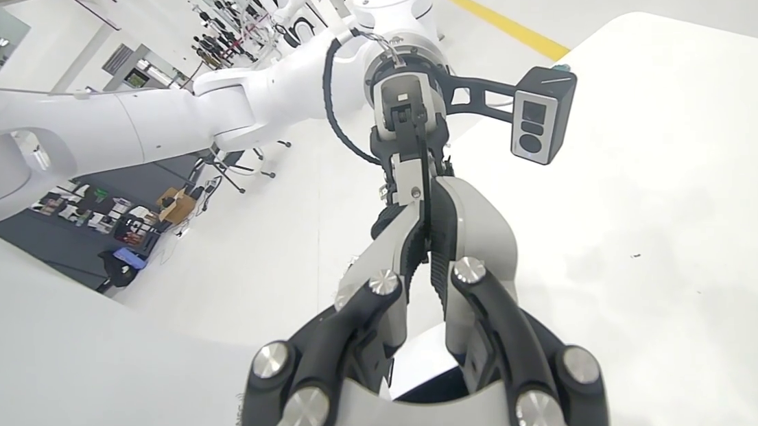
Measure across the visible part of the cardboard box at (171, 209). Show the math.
Physical size ≈ 43.9 cm
Opposite edges: (162, 220), (185, 194)
Size in pixels = sqrt((185 - 162)^2 + (220 - 194)^2) = 35 px
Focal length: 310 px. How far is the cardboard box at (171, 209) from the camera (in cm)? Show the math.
Distance from the camera = focal length * physical size / size in pixels = 310 * 43.9 / 35 = 388.8 cm
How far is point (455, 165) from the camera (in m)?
0.747
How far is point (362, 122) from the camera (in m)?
2.735
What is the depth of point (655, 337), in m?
0.379
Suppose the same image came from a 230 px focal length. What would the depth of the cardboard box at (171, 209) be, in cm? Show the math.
Distance from the camera = focal length * physical size / size in pixels = 230 * 43.9 / 35 = 288.5 cm
